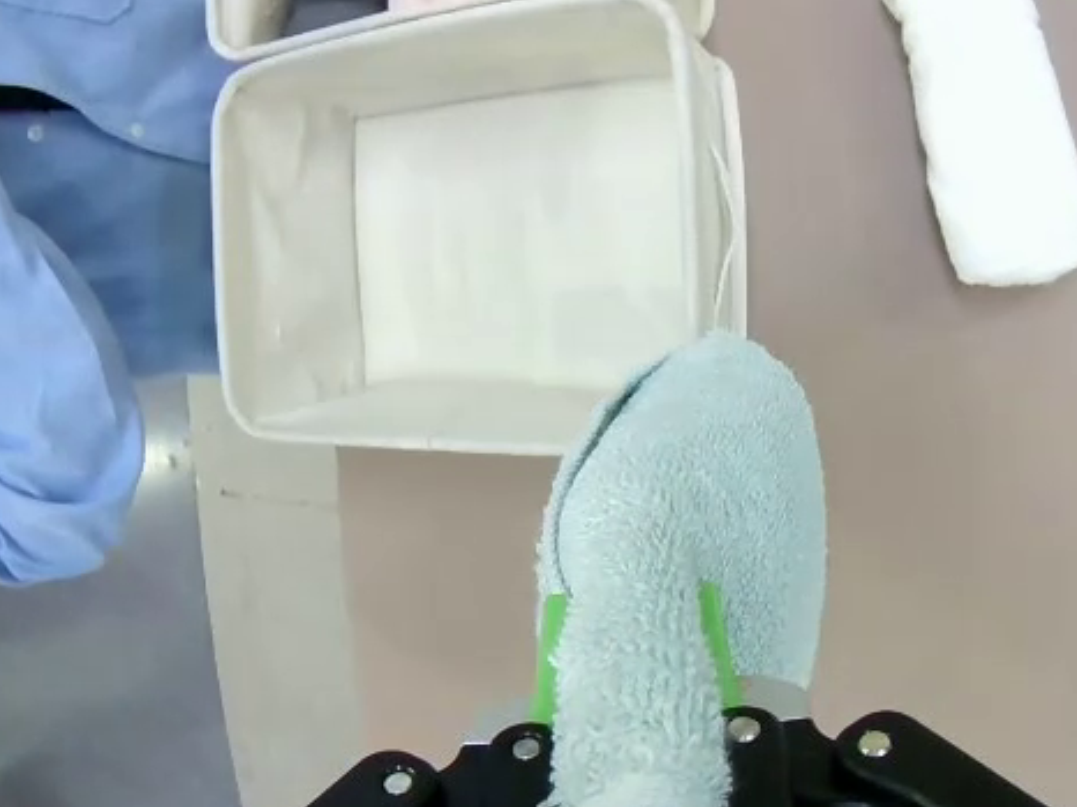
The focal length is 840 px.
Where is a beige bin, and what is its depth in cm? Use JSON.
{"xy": [479, 206], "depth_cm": 54.5}
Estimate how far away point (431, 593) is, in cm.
60.8
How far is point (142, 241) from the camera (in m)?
0.565
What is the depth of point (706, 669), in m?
0.114
